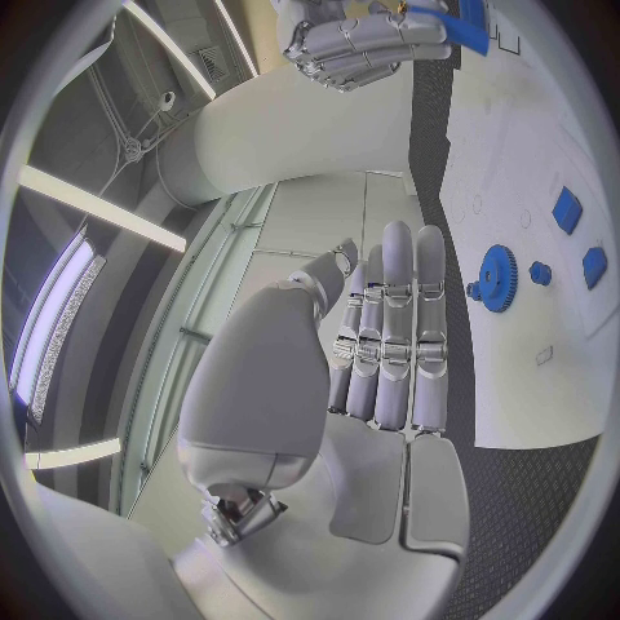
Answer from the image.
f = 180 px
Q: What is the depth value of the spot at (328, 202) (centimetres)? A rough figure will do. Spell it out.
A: One hundred forty-four centimetres
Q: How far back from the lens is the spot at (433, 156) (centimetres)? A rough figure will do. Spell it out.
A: Thirty centimetres
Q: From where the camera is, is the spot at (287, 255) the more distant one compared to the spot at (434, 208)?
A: Yes
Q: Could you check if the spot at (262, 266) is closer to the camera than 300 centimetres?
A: Yes
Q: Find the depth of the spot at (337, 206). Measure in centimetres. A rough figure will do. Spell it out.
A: One hundred thirty-nine centimetres
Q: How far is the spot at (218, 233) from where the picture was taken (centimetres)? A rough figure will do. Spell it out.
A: One hundred eighty-one centimetres
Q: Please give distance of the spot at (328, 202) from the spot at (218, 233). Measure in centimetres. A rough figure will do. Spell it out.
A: One hundred thirty centimetres
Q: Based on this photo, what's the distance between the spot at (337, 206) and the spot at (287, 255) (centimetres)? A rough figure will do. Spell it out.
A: Fifty-six centimetres
